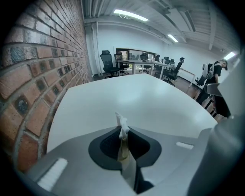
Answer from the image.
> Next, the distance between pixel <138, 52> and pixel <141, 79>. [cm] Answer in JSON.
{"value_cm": 396}
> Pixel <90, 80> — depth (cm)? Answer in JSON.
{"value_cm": 134}
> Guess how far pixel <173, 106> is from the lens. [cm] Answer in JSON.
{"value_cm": 16}
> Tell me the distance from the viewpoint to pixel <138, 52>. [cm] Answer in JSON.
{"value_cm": 305}
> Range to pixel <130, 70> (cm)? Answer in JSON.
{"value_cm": 329}
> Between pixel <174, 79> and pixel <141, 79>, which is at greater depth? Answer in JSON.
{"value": "pixel <174, 79>"}
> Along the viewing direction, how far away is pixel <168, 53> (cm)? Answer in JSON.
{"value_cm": 277}
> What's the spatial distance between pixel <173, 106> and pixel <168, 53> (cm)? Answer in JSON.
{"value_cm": 505}
